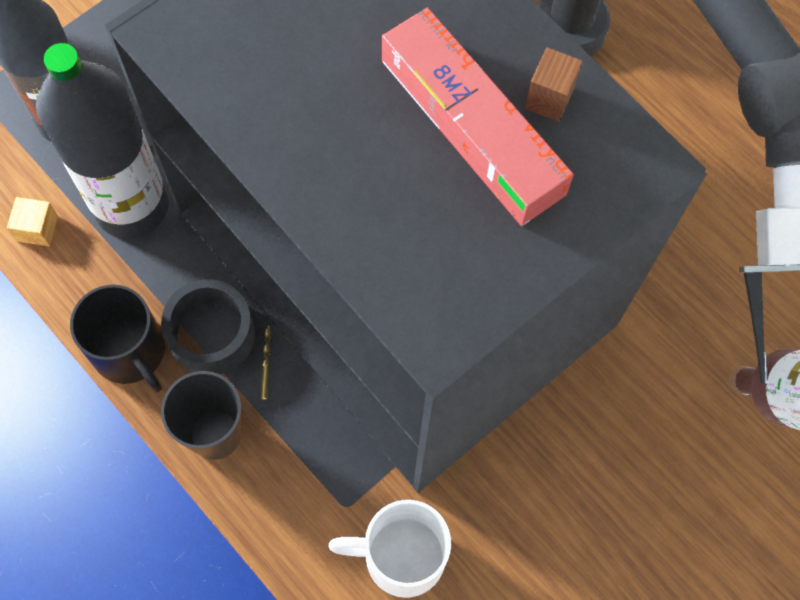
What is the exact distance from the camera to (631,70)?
4.602 ft

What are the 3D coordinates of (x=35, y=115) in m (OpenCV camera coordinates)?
(-0.413, -0.209, 1.298)

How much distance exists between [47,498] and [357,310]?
1.432m

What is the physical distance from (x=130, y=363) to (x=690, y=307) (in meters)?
0.621

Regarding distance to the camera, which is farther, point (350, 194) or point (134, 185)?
point (134, 185)

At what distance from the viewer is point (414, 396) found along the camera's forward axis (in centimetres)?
105.5

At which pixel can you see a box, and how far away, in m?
(475,116), 0.904 m

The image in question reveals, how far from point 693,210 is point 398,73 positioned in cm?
52.7

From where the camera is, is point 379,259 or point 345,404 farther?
point 345,404

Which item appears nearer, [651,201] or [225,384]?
[651,201]

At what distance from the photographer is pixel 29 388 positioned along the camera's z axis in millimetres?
2199

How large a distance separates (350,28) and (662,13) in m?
0.601

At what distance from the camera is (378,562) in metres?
1.188

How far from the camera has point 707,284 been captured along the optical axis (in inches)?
51.42

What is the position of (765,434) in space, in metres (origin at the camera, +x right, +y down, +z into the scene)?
(0.398, 0.146, 1.246)

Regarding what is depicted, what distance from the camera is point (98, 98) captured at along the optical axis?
1079 millimetres

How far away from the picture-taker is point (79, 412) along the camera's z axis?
218.4 cm

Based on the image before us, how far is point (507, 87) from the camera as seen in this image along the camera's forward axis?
959mm
